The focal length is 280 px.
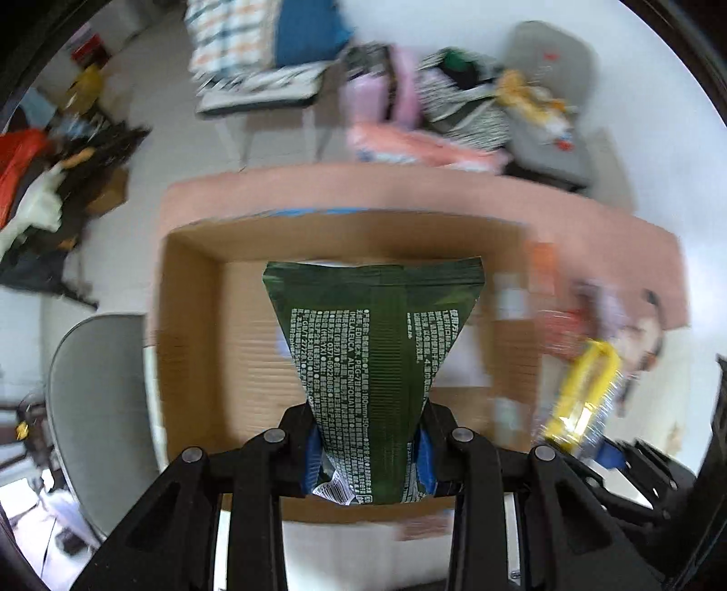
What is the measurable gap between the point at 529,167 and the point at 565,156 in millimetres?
200

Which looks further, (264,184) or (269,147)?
(269,147)

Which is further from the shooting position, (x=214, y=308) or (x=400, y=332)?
(x=214, y=308)

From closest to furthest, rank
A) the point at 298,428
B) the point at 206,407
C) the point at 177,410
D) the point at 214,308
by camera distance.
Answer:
the point at 298,428 → the point at 177,410 → the point at 206,407 → the point at 214,308

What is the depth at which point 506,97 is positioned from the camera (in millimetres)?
631

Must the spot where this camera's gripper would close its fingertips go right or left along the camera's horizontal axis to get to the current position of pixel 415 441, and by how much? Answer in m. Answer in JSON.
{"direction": "right", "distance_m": 0.018}

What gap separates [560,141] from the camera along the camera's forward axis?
66.0 centimetres

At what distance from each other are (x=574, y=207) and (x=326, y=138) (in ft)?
3.575

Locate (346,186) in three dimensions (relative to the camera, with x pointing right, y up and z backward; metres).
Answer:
(-0.022, 0.150, -0.318)

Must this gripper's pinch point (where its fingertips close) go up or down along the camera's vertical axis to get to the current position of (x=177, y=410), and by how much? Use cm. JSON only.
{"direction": "down", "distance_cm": 5.9}

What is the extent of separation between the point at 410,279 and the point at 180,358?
0.762 ft

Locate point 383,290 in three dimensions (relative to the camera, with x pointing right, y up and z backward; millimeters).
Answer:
(6, 6, -95)

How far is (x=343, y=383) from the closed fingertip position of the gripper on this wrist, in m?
0.044

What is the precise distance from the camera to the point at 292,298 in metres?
0.095

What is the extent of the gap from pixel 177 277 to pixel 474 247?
0.297 metres

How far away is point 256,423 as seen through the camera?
279 mm

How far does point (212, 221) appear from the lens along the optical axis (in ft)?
0.643

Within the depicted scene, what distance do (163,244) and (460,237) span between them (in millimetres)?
274

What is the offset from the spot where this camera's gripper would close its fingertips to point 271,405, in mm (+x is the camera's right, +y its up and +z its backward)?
(-104, -73, -153)

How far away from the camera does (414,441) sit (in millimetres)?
90

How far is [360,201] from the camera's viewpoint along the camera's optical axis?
31.7cm

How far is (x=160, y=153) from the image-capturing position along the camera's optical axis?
1.043 meters

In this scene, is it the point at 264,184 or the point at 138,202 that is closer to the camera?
the point at 264,184

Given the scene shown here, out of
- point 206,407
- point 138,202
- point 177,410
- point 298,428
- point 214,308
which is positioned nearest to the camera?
point 298,428

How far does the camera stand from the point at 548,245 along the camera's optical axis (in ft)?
0.988

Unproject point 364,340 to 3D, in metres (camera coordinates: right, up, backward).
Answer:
(0.000, -0.010, -0.089)

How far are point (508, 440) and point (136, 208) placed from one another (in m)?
1.666
